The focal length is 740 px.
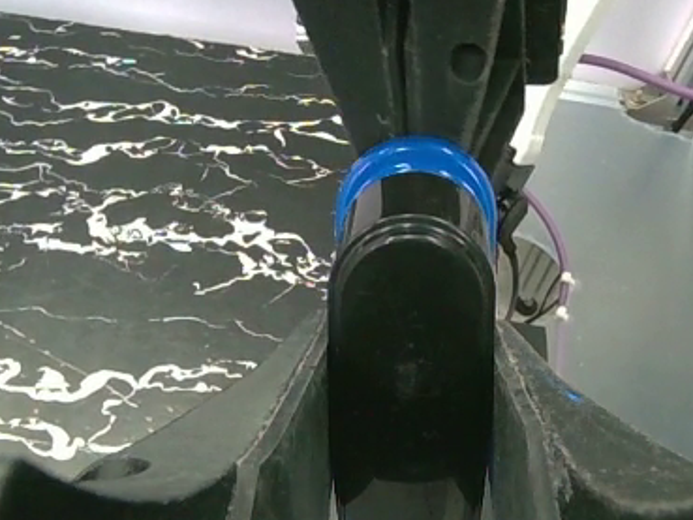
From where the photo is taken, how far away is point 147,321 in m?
0.551

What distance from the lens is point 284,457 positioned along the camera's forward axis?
0.304 ft

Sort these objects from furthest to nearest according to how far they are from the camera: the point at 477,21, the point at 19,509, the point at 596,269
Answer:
the point at 596,269, the point at 477,21, the point at 19,509

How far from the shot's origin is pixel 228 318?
0.558 metres

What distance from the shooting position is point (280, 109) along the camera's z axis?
708 millimetres

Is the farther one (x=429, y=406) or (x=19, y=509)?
(x=429, y=406)

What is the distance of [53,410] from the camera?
0.502 meters

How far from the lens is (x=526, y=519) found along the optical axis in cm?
8.5

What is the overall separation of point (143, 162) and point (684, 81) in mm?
547

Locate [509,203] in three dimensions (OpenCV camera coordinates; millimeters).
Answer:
(110, -38, 486)

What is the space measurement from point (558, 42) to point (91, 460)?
0.408 m

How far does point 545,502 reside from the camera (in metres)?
0.073

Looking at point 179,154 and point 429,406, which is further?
point 179,154

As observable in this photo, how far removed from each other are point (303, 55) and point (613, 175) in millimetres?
337

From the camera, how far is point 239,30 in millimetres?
764

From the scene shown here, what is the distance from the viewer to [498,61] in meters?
0.191

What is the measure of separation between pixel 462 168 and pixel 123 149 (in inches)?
21.68

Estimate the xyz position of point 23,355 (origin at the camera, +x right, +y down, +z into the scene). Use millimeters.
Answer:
(-219, 65, 525)

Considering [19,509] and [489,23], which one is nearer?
[19,509]

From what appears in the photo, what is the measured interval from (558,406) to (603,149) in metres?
0.688

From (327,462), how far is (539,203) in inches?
22.13

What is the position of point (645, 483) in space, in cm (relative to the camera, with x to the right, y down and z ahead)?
(2.7, 2.0, 6.5)

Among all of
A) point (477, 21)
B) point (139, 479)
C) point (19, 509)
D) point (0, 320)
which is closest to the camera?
point (19, 509)
